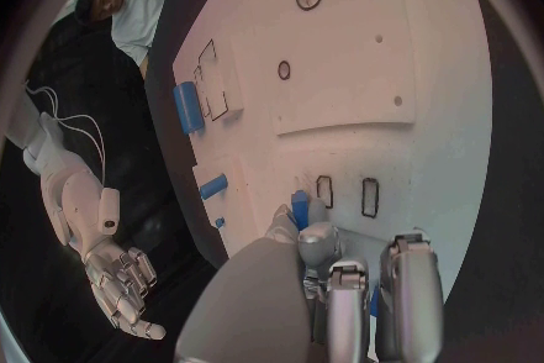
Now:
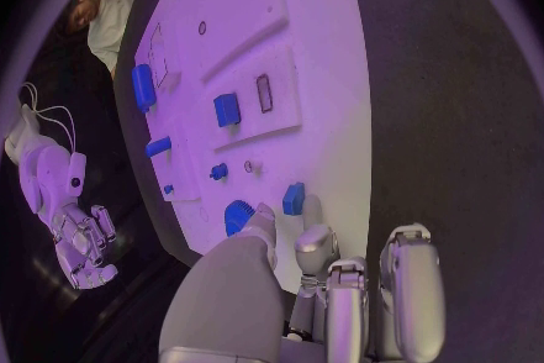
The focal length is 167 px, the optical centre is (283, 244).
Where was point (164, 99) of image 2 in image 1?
[217, 130]
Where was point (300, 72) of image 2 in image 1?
[414, 188]
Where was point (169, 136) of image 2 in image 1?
[225, 175]
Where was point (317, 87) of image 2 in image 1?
[427, 212]
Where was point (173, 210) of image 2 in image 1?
[218, 233]
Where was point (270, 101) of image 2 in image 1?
[375, 210]
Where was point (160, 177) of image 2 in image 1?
[208, 204]
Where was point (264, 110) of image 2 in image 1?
[365, 213]
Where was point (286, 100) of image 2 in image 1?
[394, 216]
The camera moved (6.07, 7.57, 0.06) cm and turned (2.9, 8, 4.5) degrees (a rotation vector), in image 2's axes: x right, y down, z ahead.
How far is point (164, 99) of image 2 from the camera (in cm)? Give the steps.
Same point in image 1: (217, 130)
Lens distortion: too large to triangulate
Depth ≈ 18.3 cm
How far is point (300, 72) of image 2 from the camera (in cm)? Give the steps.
Same point in image 1: (414, 188)
Lens distortion: too large to triangulate
Depth ≈ 10.4 cm
